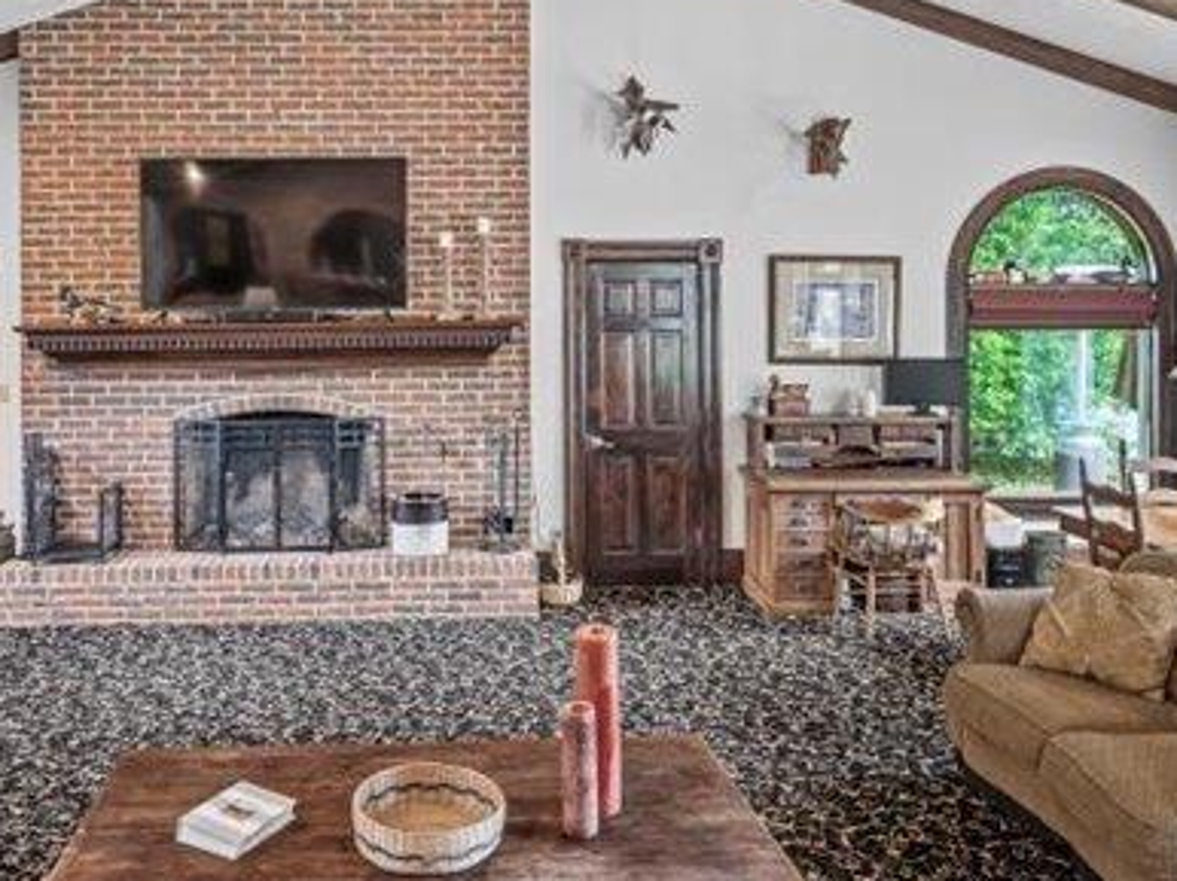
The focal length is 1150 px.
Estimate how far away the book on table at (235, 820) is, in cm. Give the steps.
Edge pixels: (174, 839), (296, 802)
True size ≈ 28.8 cm
Size in pixels = √((296 − 174)² + (839 − 802)²) = 127 px
Depth = focal length × true size ÷ size in pixels = 1150 × 28.8 ÷ 127 = 260.8 cm
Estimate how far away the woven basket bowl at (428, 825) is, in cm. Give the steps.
Edge pixels: (349, 816), (508, 816)
True size ≈ 35.7 cm
Size in pixels = 508 − 349 = 159 px
Depth = focal length × true size ÷ size in pixels = 1150 × 35.7 ÷ 159 = 258.2 cm
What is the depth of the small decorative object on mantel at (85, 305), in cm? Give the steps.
Edge pixels: (57, 297), (123, 319)
True size ≈ 40.6 cm
Size in pixels = √((123 − 57)² + (319 − 297)²) = 70 px
Depth = focal length × true size ÷ size in pixels = 1150 × 40.6 ÷ 70 = 667.0 cm
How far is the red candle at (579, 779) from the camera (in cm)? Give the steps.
Edge pixels: (577, 700), (581, 840)
True size ≈ 31.6 cm
Size in pixels = √((581 − 577)² + (840 − 700)²) = 140 px
Depth = focal length × true size ÷ size in pixels = 1150 × 31.6 ÷ 140 = 259.6 cm
